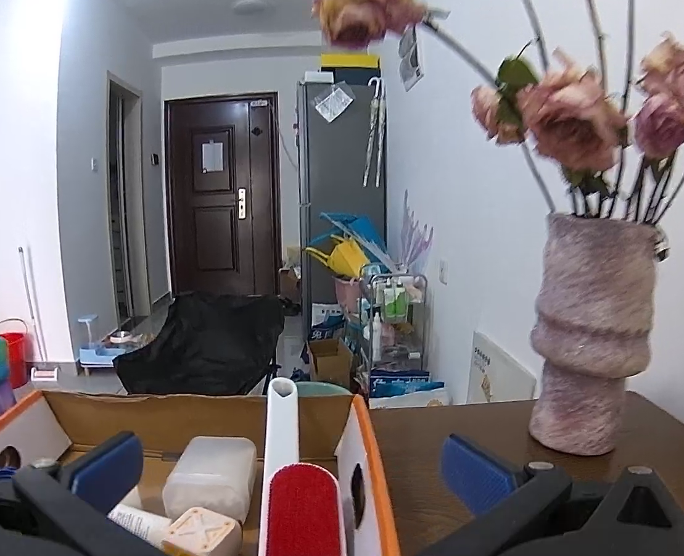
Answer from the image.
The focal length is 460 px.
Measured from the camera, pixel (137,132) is 3.7 m away.
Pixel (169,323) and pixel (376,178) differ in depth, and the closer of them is pixel (169,323).
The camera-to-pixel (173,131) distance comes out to 4.4 m.
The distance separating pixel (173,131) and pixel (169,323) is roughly 3.4 m.
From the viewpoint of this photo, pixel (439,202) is 1.9 m away.
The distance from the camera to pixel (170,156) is 4.4 m.
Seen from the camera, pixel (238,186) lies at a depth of 4.5 m.
